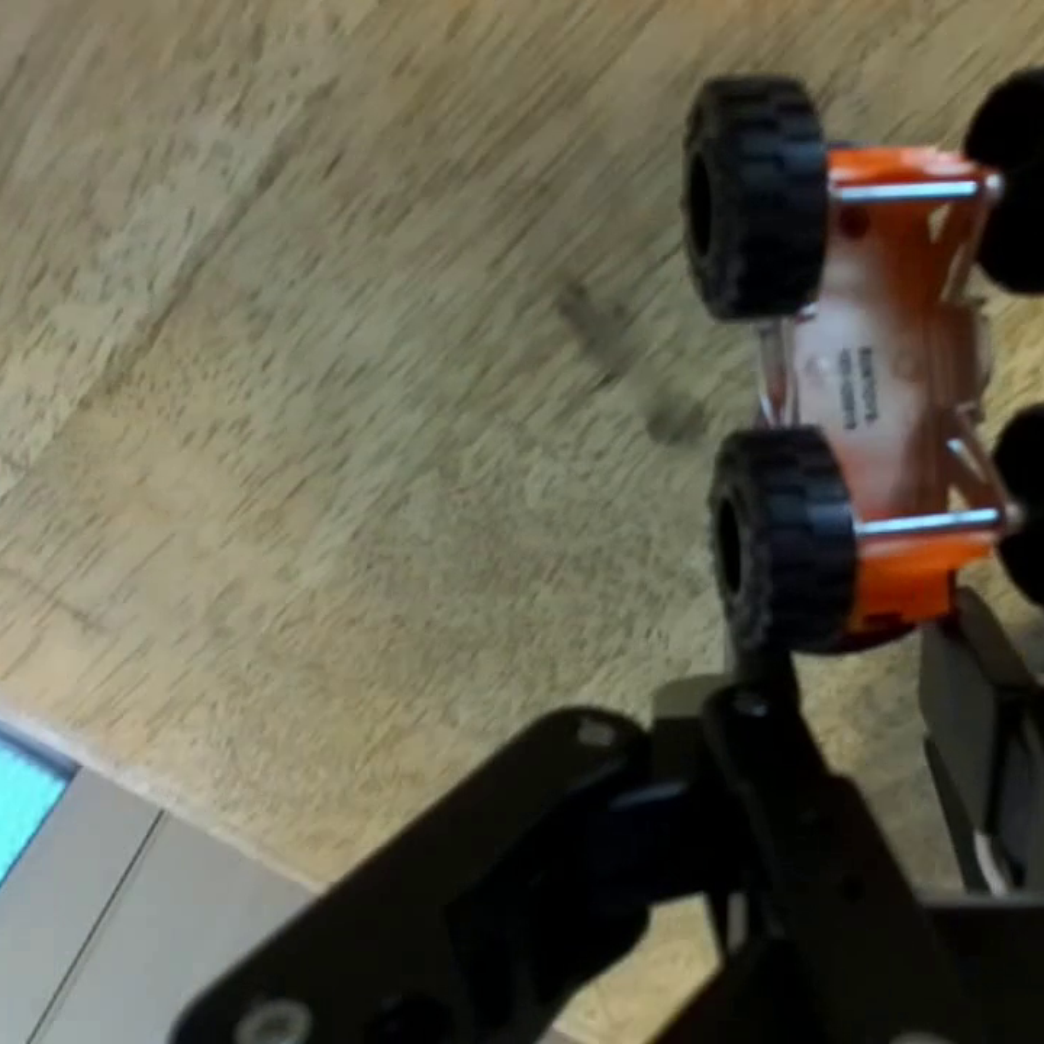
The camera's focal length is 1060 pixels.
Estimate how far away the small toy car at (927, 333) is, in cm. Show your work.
True span ≈ 6.0 cm
Opposite edges: (920, 148), (938, 616)
Apparent span = √((938 − 920)² + (616 − 148)²) = 468 px
Distance from the camera = focal length × true span ÷ apparent span = 1060 × 6.0 ÷ 468 = 13.6 cm
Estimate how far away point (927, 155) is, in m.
0.134
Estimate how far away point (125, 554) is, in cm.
25.4
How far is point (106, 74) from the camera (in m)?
0.191
